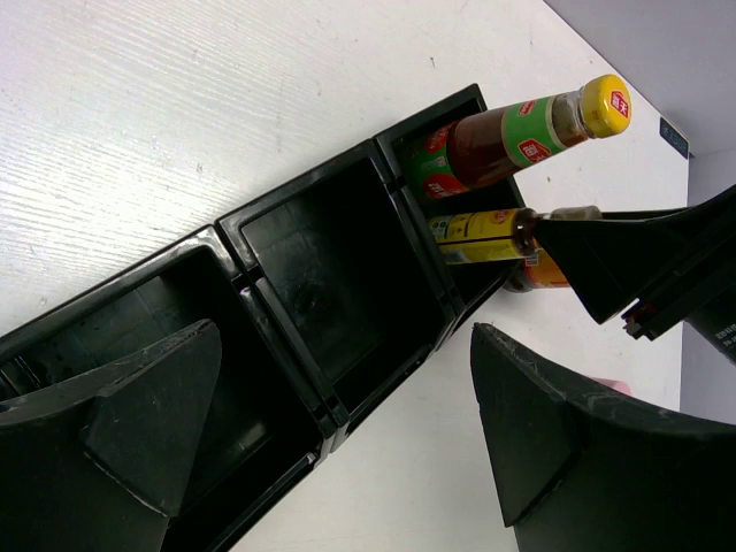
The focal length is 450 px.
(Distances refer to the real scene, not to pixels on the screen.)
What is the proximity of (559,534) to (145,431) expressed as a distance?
0.087 m

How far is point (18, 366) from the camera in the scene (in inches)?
9.21

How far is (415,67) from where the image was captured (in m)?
0.424

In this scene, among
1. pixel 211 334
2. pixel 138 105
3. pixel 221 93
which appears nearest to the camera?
pixel 211 334

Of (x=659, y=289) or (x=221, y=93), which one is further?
(x=221, y=93)

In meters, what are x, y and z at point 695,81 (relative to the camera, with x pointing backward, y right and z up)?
(-0.644, 0.484, 0.288)

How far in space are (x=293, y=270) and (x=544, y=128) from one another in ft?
0.639

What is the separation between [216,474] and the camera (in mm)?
297

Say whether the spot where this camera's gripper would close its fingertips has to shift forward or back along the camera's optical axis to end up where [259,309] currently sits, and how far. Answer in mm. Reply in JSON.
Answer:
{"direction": "forward", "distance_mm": 97}

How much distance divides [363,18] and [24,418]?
41.3 cm

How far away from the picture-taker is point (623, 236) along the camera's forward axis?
255mm

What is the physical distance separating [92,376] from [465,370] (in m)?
0.388

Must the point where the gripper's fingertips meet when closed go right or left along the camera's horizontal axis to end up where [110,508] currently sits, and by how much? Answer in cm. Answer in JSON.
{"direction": "left", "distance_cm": 4.2}

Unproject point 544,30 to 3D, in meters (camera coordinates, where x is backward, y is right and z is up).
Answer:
(-0.545, 0.226, 0.305)

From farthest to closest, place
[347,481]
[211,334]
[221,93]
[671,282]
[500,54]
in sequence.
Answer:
[500,54]
[347,481]
[221,93]
[671,282]
[211,334]

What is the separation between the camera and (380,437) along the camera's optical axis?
381mm

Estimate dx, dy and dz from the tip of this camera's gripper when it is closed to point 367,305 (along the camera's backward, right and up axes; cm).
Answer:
(-22.5, 1.2, -0.4)

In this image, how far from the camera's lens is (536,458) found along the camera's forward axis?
0.093 metres

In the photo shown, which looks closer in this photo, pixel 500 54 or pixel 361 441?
pixel 361 441

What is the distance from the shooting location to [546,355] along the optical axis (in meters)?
0.519

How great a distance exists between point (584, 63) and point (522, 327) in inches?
14.69

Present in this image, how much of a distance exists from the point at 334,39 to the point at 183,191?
186 millimetres

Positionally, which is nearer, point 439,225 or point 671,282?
point 671,282

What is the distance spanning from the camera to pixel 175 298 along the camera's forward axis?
29.1cm

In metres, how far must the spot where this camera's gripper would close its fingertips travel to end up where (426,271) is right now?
0.175

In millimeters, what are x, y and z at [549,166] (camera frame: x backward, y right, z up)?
(-538, 228, 137)

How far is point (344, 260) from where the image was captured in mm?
366
